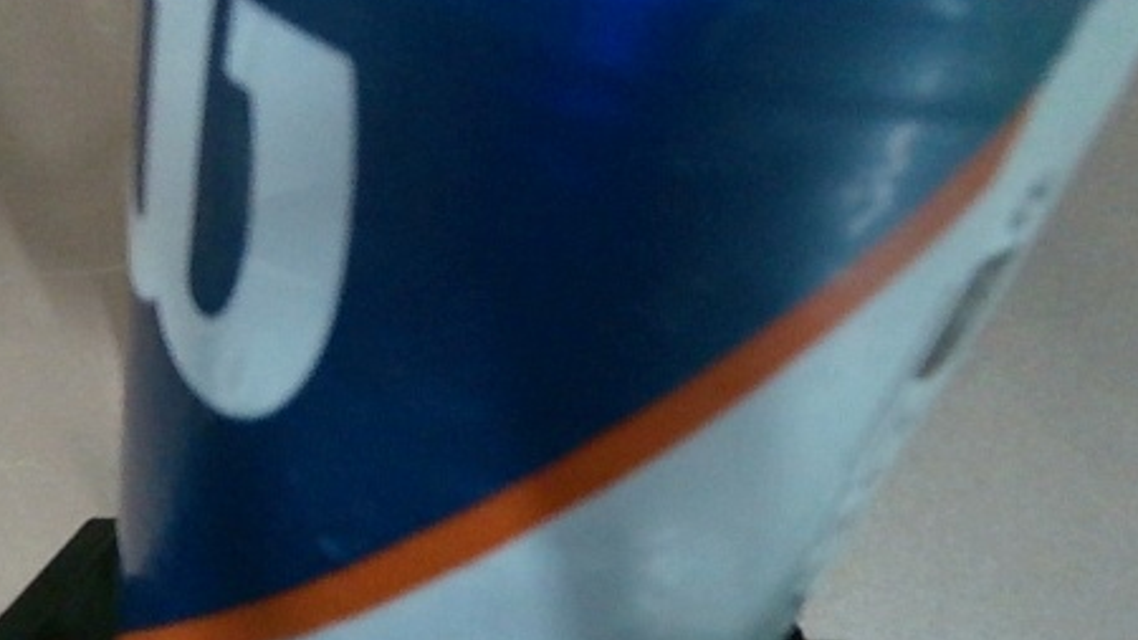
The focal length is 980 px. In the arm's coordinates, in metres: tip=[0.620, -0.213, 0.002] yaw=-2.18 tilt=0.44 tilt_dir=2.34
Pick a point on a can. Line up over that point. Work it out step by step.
Can: at (547, 256)
Spot straight below the gripper: (423, 546)
Error right in the picture ~ 0.020 m
Error up in the picture ~ 0.070 m
Picture right, in the arm's axes = (cos(yaw), sin(yaw)) = (cos(-2.18), sin(-2.18)) = (-0.572, -0.820)
Picture up, in the arm's axes = (-sin(yaw), cos(yaw)) = (0.820, -0.572)
Move = error right * picture right + error up * picture up = 0.020 * (-0.572, -0.820) + 0.070 * (0.820, -0.572) = (0.046, -0.056) m
Target = tip + move = (0.620, -0.213) + (0.046, -0.056) = (0.666, -0.269) m
Distance to move = sqrt(0.046**2 + (-0.056)**2) = 0.072 m
Already lined up (within 0.02 m)? 0.072 >= 0.02, so no
